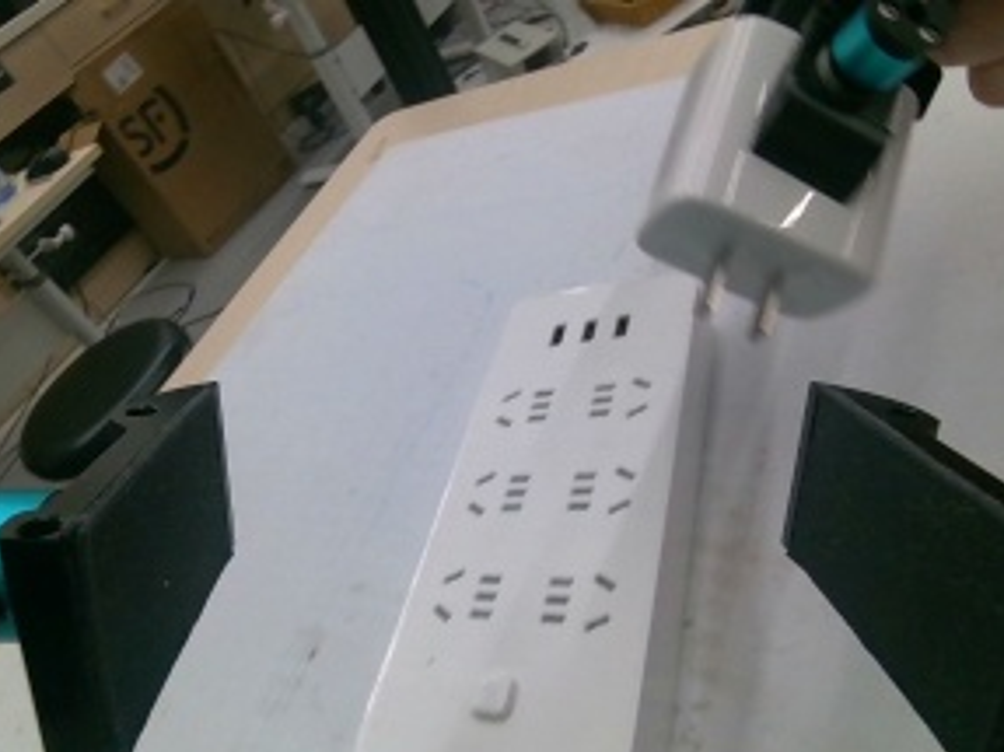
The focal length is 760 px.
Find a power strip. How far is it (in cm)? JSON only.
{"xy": [526, 690], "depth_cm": 22.1}
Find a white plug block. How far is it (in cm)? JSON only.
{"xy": [743, 225], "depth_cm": 15.3}
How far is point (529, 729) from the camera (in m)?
0.213
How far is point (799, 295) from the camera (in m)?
0.167
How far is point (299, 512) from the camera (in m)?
0.371
